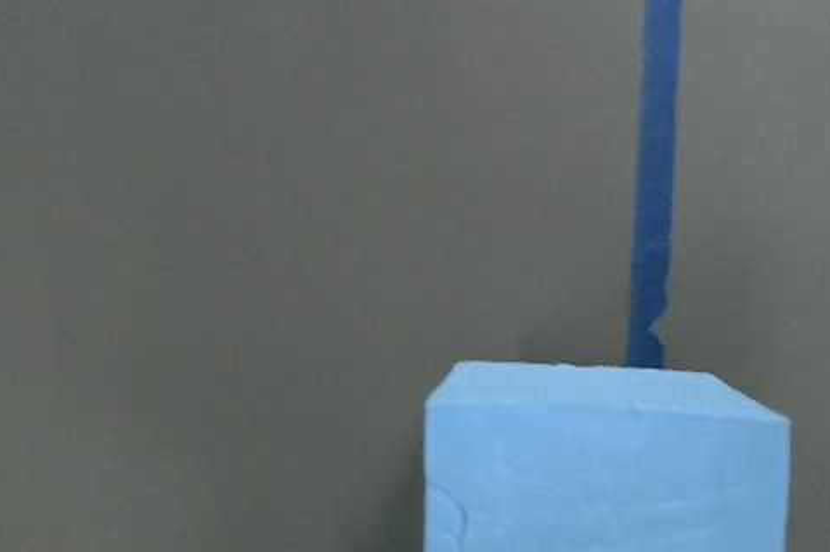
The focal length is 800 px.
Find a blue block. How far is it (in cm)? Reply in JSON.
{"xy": [579, 480], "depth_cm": 13.1}
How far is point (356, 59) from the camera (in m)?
0.217
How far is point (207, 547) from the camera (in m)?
0.202
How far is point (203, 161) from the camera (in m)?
0.215
